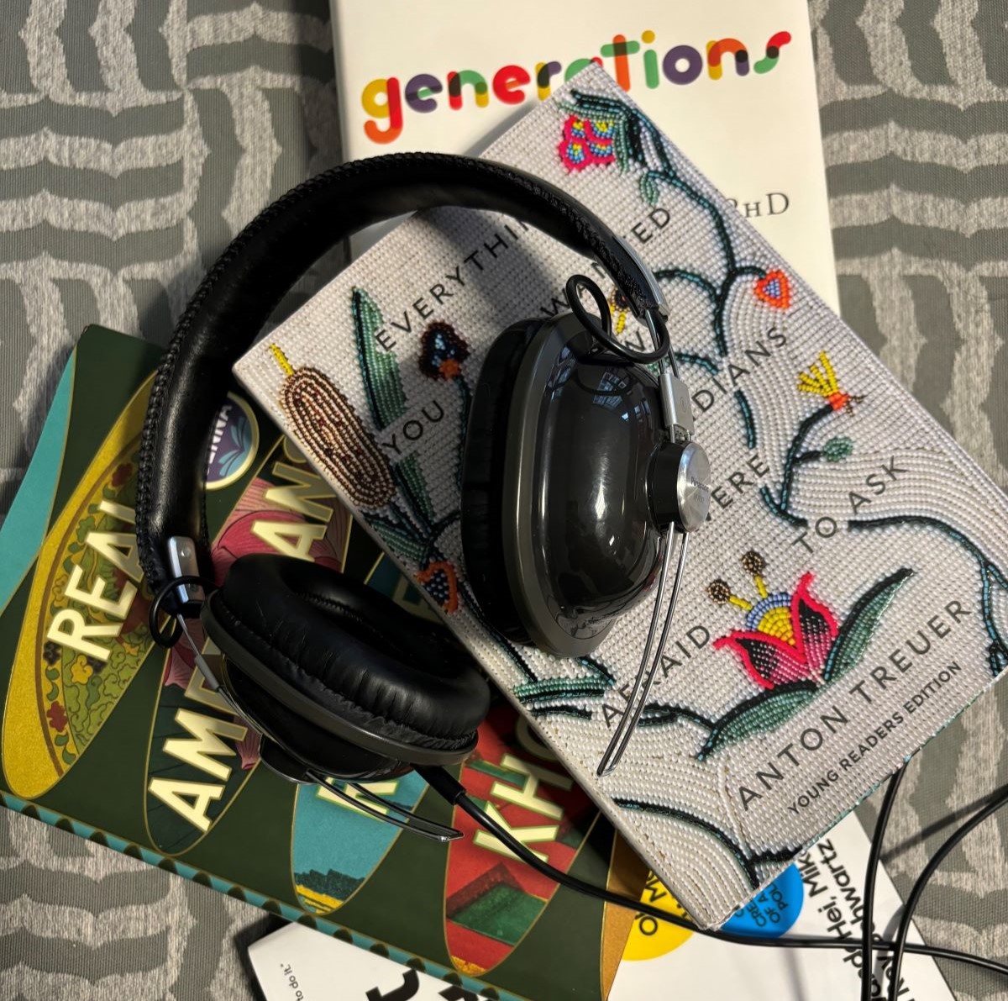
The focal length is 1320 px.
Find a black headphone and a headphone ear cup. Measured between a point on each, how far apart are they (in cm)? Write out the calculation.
Black headphone: at (343, 628), depth: about 34.6 cm
Headphone ear cup: at (492, 481), depth: about 34.3 cm
Difference across the image: about 5.5 cm
Depth difference = 34.6 - 34.3 = 0.3 cm
Distance = sqrt(difference across the image^2 + depth difference^2) = sqrt(5.5^2 + 0.3^2) = 5.5 cm
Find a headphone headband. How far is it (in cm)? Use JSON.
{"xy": [273, 278], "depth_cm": 38.6}
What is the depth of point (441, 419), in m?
0.393
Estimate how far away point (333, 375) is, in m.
0.392
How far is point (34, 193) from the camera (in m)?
0.446
